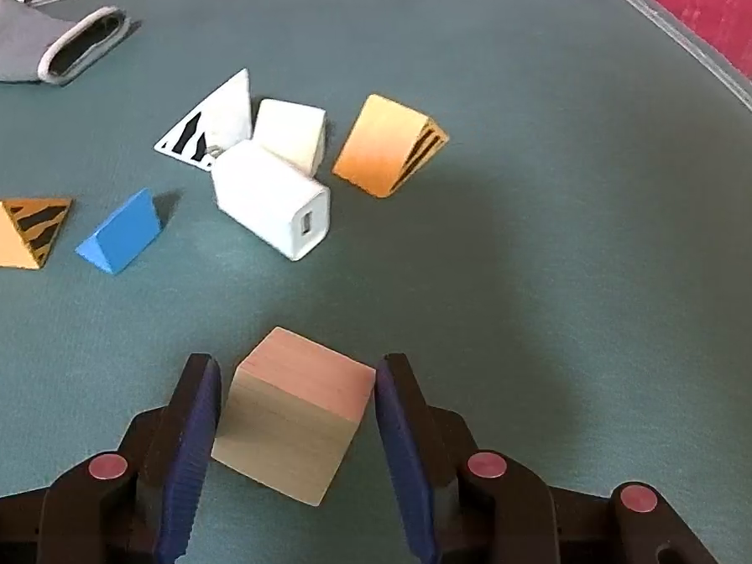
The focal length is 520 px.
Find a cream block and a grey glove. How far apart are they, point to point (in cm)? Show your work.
Cream block: at (291, 134), depth ≈ 22.5 cm
Grey glove: at (23, 42), depth ≈ 32.1 cm
Gap in the image plane ≈ 22.2 cm
Depth gap = 32.1 - 22.5 = 9.6 cm
Total distance = √(gap in the image plane² + depth gap²) = √(22.2² + 9.6²) = 24.2 cm
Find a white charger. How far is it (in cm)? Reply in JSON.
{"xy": [272, 210], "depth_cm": 18.7}
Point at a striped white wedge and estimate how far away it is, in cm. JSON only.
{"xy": [211, 123], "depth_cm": 22.0}
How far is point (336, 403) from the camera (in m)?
0.107
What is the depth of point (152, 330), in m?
0.182
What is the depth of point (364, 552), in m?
0.129
